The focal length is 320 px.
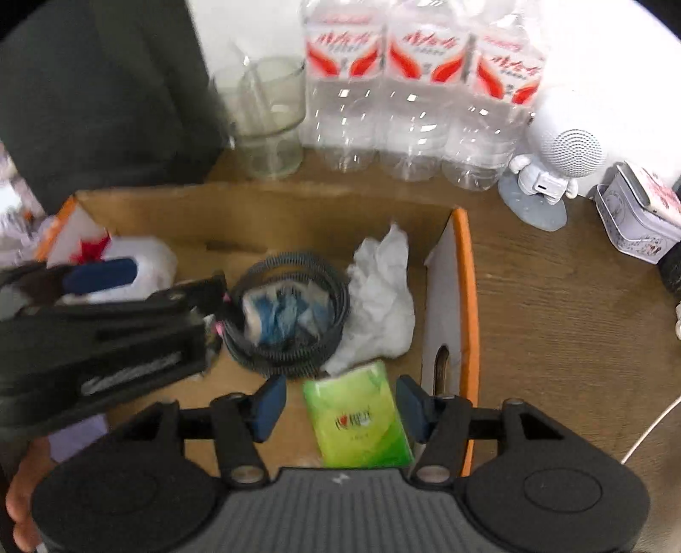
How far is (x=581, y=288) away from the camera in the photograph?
23.0 centimetres

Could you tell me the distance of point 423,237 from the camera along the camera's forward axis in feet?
0.67

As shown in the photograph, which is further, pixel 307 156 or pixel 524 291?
pixel 307 156

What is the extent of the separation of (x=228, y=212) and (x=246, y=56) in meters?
0.17

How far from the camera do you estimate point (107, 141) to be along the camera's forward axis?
0.19 m

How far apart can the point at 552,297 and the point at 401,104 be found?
20.1 centimetres

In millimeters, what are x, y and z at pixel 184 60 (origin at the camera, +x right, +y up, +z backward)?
(-141, 220, -190)

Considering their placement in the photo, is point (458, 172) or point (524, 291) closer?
point (524, 291)

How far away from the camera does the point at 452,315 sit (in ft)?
0.55

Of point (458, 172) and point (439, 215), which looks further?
point (458, 172)

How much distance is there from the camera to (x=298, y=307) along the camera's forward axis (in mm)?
192

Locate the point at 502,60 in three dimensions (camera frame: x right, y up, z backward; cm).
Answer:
(11.3, 17.5, -15.1)

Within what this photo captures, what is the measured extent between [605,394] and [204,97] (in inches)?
17.89

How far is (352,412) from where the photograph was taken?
17.3cm

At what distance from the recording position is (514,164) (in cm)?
24.7

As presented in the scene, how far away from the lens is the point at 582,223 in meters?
0.26

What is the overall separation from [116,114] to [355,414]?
28.0 centimetres
